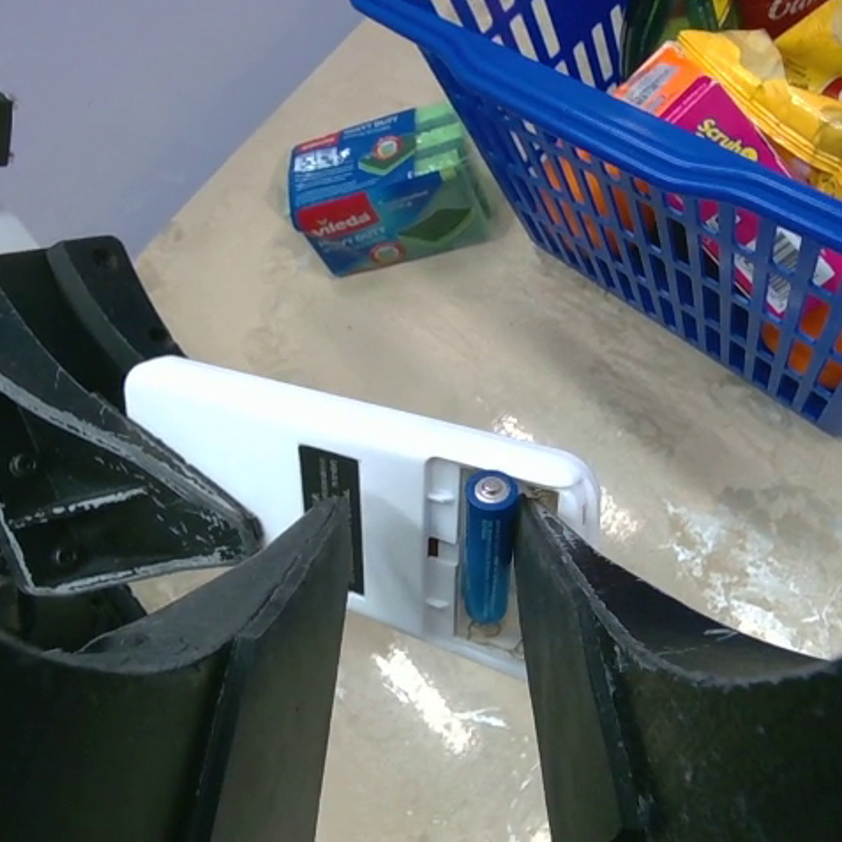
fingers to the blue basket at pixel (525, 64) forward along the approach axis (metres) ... 0.18
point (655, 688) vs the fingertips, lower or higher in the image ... lower
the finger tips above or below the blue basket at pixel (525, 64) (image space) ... below
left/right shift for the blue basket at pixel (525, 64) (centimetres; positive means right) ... 3
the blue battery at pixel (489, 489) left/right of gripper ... right
